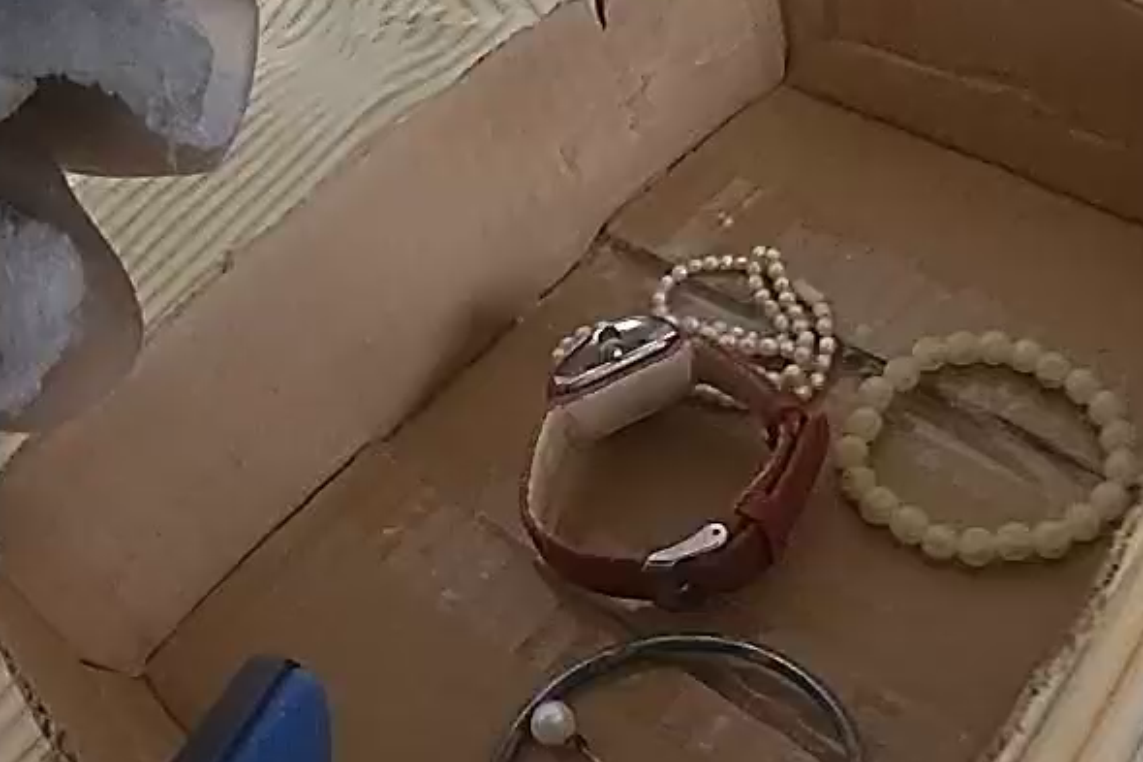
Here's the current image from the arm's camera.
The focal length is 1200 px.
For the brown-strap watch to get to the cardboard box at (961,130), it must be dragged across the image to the right.
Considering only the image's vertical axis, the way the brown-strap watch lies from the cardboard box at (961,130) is down.
